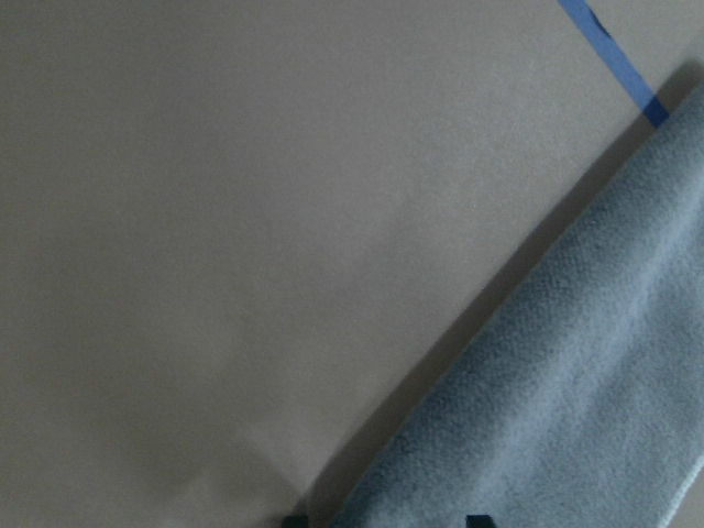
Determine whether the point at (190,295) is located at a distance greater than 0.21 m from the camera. No
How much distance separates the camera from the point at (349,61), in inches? 6.5 in
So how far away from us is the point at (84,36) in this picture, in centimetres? 13.9 cm
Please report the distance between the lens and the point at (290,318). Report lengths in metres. 0.159 m
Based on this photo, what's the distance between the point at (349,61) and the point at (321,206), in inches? 1.9 in
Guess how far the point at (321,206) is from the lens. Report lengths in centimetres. 16.3 cm
